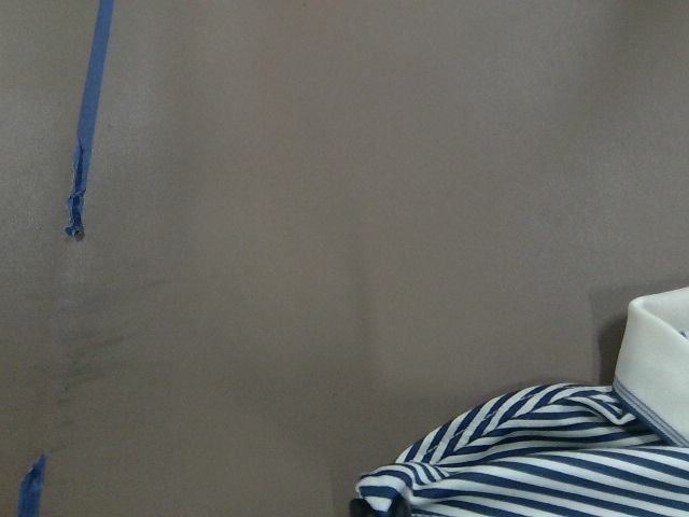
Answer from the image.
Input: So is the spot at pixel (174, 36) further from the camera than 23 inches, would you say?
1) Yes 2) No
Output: 2
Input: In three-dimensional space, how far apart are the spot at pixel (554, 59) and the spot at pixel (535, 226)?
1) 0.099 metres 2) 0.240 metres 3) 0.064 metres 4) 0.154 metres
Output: 1
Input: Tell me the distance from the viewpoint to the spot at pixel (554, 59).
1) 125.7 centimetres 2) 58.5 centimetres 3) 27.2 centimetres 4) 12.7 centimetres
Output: 3
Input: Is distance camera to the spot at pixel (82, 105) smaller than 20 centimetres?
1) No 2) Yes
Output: 1
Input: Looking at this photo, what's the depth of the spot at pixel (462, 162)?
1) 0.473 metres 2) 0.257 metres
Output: 2
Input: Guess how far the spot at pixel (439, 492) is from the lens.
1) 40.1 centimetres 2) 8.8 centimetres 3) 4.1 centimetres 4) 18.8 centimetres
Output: 4
